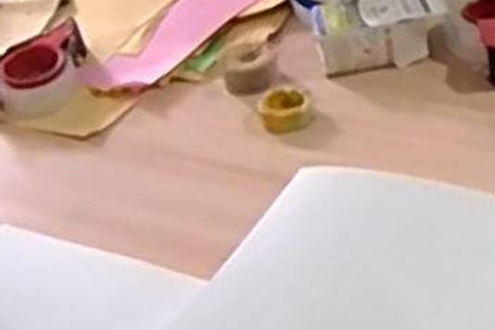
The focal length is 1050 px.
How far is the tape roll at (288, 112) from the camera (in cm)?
123.1
